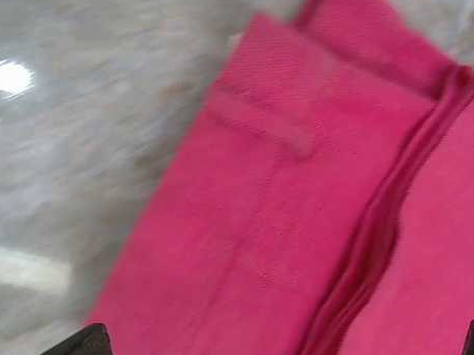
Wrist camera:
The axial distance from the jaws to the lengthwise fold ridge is 9.3 cm.
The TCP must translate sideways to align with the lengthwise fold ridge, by 3.9 cm to the right.
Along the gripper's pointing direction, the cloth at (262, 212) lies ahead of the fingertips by 8.9 cm.
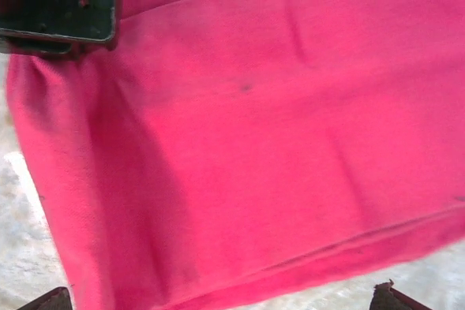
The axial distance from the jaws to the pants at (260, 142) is 16.4 cm.
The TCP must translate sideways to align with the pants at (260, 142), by 3.2 cm to the right.
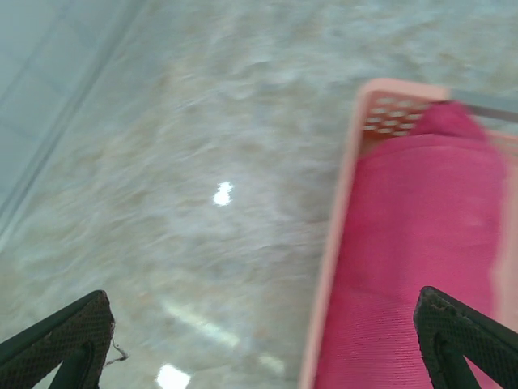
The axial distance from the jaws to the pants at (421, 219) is 10.5 cm.
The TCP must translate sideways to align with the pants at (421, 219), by 10.2 cm to the right.
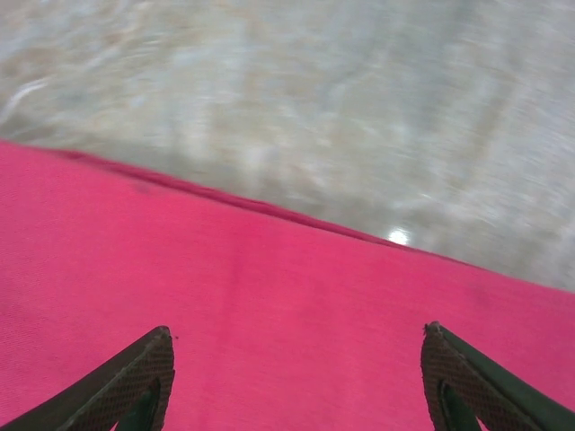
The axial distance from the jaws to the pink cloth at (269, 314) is 10.3 cm.
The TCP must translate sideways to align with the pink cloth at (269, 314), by 1.6 cm to the left.
